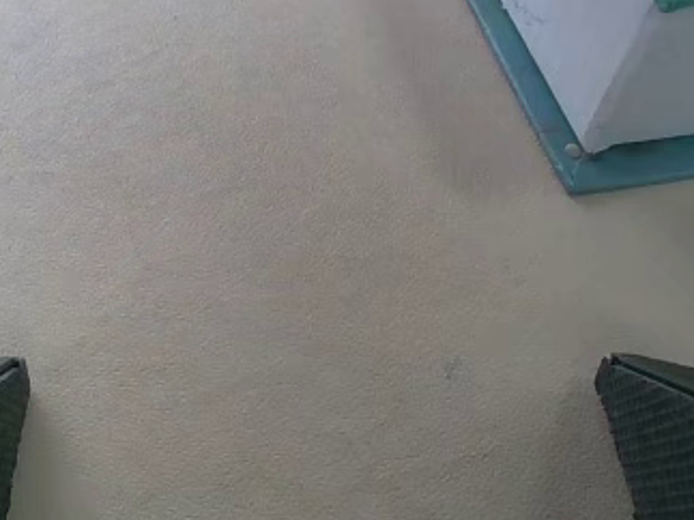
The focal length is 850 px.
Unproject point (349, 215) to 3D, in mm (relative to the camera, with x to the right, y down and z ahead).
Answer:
(0, -6, 123)

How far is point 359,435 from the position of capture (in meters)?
0.103

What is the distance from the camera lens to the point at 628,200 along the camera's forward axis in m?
0.135

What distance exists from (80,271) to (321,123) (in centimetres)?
4.4

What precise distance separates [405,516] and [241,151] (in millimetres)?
60

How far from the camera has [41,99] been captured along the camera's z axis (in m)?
0.133

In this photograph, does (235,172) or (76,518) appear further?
(235,172)

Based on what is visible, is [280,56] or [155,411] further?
[280,56]

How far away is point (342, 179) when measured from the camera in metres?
0.128

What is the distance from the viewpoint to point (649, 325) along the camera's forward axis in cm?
11.5

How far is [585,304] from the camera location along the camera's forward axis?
0.117 m

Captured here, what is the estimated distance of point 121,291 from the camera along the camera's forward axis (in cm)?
11.3

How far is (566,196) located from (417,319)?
1.35 inches

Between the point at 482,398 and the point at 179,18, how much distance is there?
8.4 centimetres

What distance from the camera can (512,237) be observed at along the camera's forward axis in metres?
0.124

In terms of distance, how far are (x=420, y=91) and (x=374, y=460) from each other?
63mm

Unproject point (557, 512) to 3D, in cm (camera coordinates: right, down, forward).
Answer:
(2.4, 2.9, 10.0)

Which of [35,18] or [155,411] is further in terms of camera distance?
[35,18]

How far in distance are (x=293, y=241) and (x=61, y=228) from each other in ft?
0.109

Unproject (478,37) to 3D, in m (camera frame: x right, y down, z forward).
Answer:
(0.021, -0.037, 0.149)

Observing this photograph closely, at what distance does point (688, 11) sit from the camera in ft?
0.377
